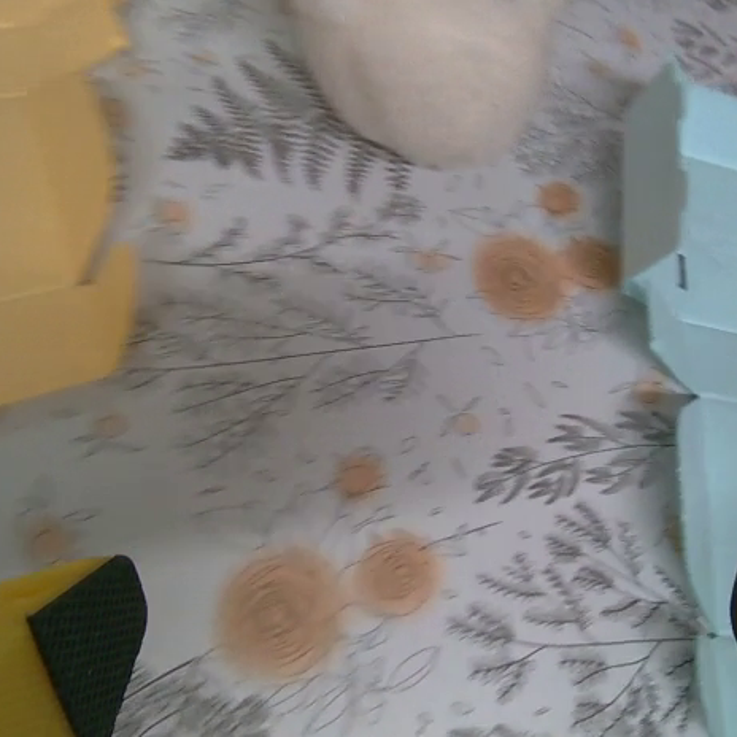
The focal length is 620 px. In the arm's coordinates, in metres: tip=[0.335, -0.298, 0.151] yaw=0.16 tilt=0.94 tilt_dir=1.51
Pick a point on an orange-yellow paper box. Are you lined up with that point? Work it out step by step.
Orange-yellow paper box: at (13, 156)
Going straight down, the gripper lands at: (328, 625)
Gap right in the picture ~ -0.137 m
Gap up in the picture ~ 0.171 m
Picture right, in the arm's axes = (cos(yaw), sin(yaw)) = (cos(0.16), sin(0.16)) = (0.987, 0.159)
Picture up, in the arm's axes = (-sin(yaw), cos(yaw)) = (-0.159, 0.987)
Move = gap right * picture right + gap up * picture up = -0.137 * (0.987, 0.159) + 0.171 * (-0.159, 0.987) = (-0.162, 0.147) m
Target = tip + move = (0.335, -0.298) + (-0.162, 0.147) = (0.173, -0.151) m
Length of the move = sqrt((-0.162)**2 + 0.147**2) = 0.219 m
Lined up (within 0.02 m)? 0.219 >= 0.02, so no
